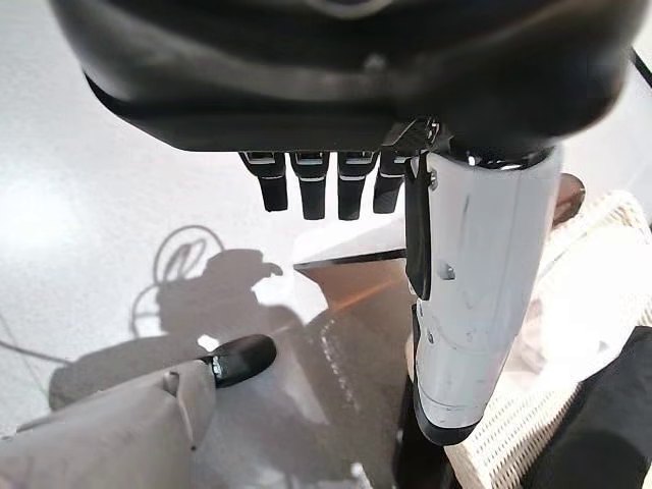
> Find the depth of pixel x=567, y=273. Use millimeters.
Looks like 298 mm.
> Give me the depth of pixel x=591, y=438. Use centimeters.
Close to 31.9 cm.
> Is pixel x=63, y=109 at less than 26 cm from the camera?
no
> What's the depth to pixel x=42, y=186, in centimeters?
I'd estimate 50.4 cm.
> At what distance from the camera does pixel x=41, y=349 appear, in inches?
18.0 in, roughly.
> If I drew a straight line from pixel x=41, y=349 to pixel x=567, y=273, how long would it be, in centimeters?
I get 64.3 cm.
